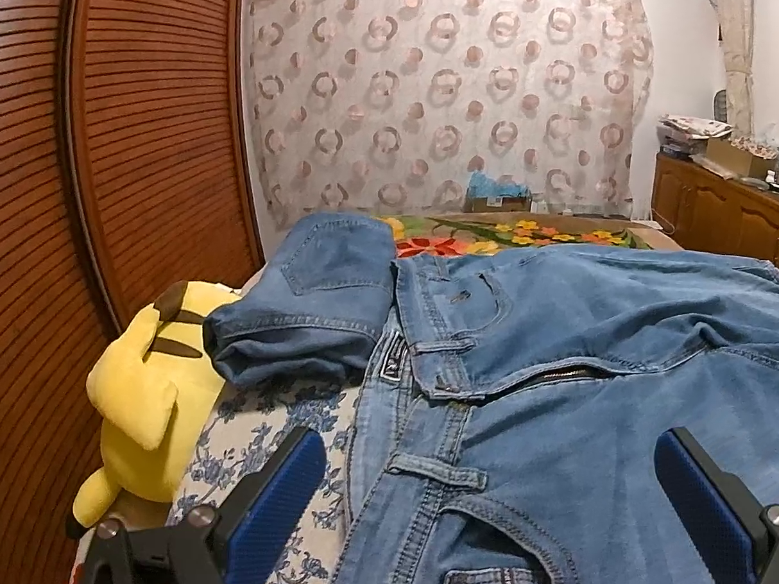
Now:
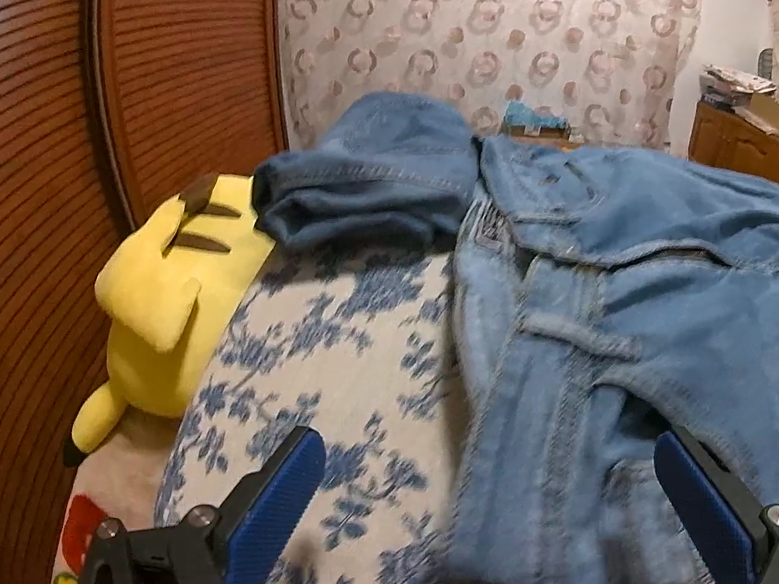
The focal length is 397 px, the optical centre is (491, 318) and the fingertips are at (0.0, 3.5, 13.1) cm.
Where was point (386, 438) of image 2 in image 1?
[302, 542]
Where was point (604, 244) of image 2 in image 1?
[492, 369]
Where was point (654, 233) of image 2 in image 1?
[547, 348]
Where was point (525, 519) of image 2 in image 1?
out of view
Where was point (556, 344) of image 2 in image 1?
[416, 478]
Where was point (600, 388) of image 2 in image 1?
[447, 513]
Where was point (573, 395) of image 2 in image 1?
[424, 519]
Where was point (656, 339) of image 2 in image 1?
[506, 468]
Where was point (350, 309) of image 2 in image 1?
[282, 438]
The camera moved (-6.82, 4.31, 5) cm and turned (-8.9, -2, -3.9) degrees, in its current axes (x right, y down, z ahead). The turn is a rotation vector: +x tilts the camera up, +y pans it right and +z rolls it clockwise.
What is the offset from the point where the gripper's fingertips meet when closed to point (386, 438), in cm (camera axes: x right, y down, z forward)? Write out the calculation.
In image 1: (302, 542)
Lens distortion: too large to triangulate
Estimated depth ≈ 15.9 cm
Right of the camera ≈ -4.5 cm
Down from the camera ≈ 5.1 cm
Offset = (right, down, depth) - fingertips = (-4.5, 5.1, 15.9) - (0.0, 3.5, 13.1) = (-4.5, 1.6, 2.8) cm
Between the fingers? no
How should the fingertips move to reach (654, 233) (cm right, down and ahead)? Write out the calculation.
In image 1: (547, 348)
Lens distortion: too large to triangulate
Estimated depth ≈ 28.0 cm
Right of the camera ≈ 12.5 cm
Down from the camera ≈ -6.5 cm
Offset = (right, down, depth) - fingertips = (12.5, -6.5, 28.0) - (0.0, 3.5, 13.1) = (12.5, -10.0, 14.9) cm
Between the fingers? no
